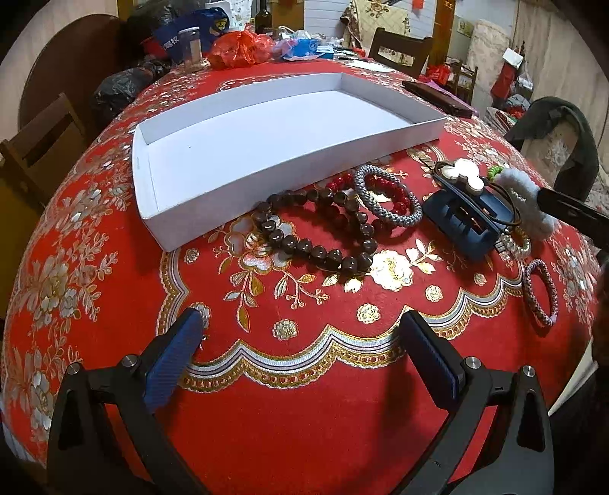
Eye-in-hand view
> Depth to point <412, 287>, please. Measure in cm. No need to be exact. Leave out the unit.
13
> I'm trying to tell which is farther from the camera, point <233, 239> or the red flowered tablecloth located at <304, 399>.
point <233, 239>
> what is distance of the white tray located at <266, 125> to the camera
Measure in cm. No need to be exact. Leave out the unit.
24
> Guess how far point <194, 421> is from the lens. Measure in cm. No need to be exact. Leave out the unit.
8
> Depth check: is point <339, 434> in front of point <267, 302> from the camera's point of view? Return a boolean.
true
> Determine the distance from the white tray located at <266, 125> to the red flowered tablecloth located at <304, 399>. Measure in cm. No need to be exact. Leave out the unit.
26
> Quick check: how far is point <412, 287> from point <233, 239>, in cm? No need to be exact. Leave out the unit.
11
